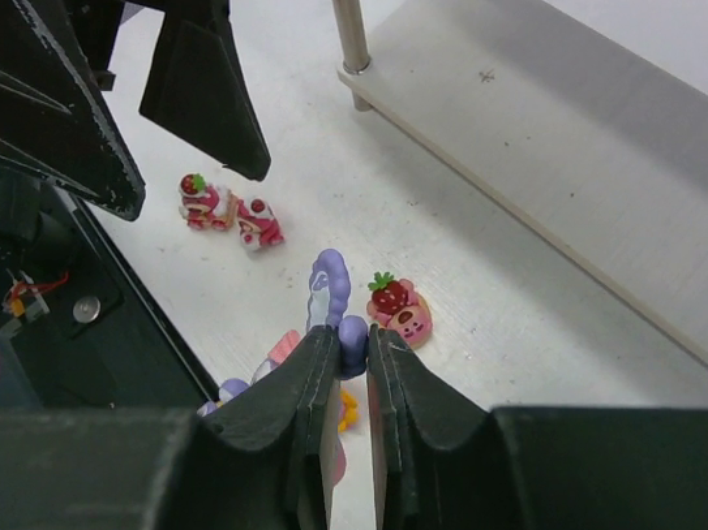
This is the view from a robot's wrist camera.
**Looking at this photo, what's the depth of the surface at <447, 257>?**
504 mm

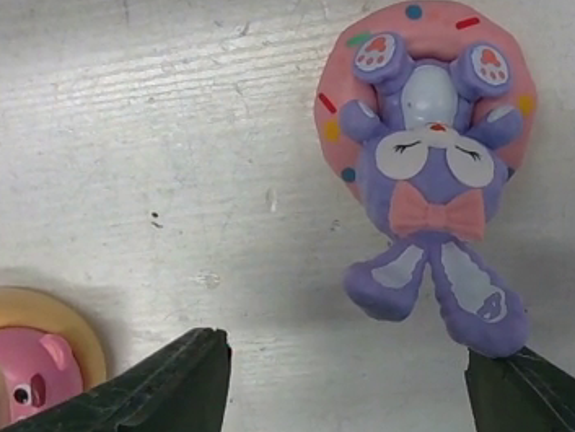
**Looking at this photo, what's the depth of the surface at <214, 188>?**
201 mm

